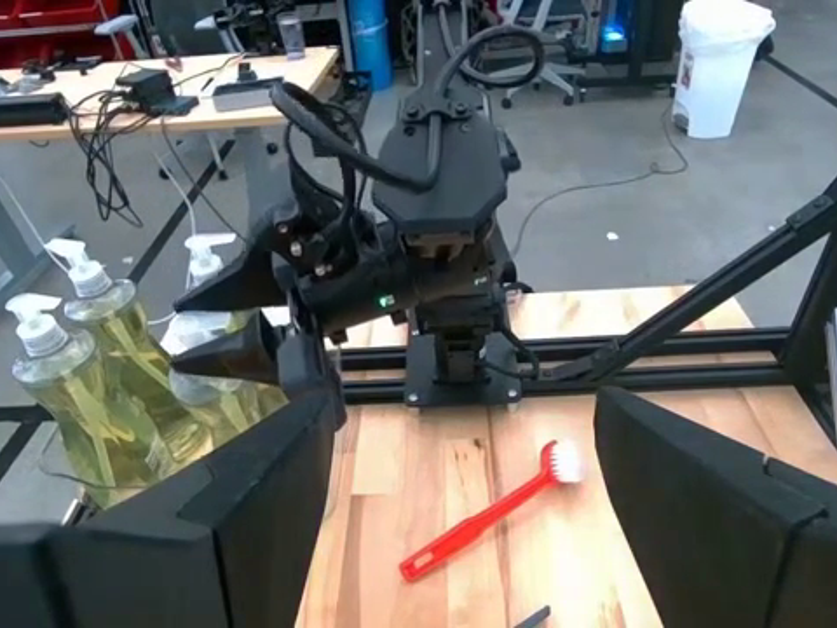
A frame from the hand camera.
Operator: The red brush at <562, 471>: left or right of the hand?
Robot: right
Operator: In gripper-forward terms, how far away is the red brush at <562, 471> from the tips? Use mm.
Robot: around 345 mm
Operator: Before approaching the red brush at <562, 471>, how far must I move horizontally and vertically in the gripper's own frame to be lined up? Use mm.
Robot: right 122 mm, down 255 mm
